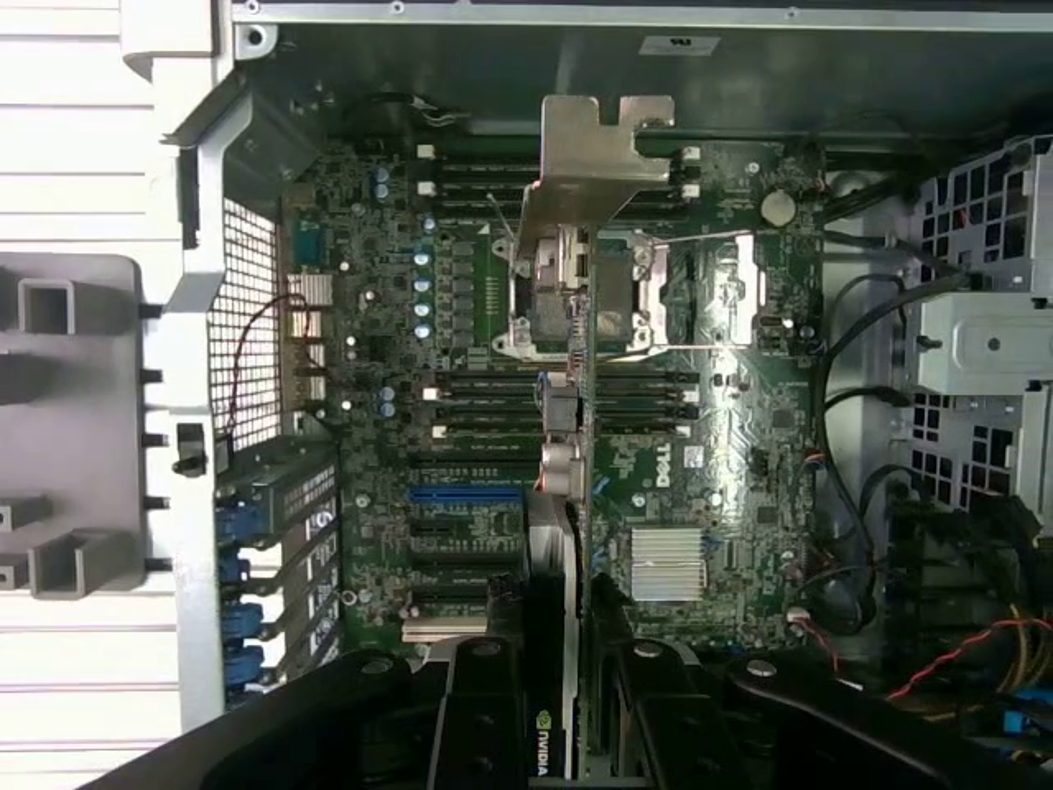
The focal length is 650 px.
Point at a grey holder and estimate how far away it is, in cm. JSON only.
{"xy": [66, 428], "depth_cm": 39.5}
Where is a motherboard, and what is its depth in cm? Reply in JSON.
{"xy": [724, 428], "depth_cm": 38.5}
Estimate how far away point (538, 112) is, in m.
0.341
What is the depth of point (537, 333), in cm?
37.6
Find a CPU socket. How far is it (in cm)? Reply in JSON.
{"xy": [652, 300], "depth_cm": 36.9}
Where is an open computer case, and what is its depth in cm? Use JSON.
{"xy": [496, 33], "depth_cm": 23.3}
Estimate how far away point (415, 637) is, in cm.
38.2
